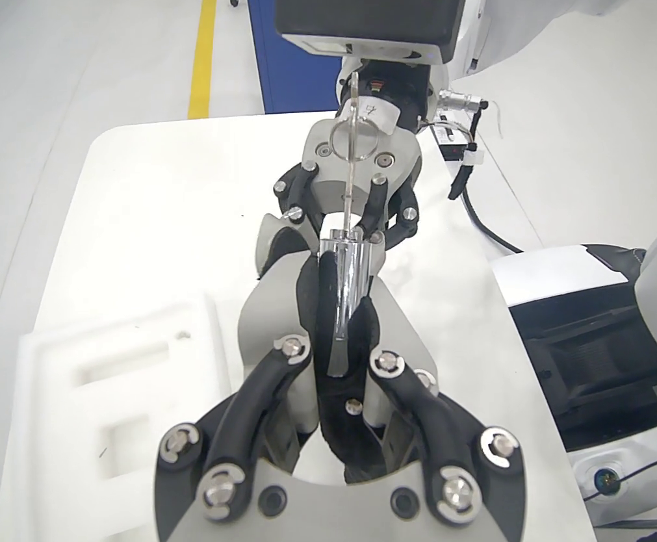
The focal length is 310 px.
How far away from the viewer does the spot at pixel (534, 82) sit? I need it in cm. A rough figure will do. about 176 cm
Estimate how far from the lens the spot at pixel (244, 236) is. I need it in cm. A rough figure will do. about 45 cm
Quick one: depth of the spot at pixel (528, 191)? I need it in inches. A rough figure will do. about 53 in
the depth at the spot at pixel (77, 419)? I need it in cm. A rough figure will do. about 30 cm
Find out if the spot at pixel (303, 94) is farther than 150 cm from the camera no
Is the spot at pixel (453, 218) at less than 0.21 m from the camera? no
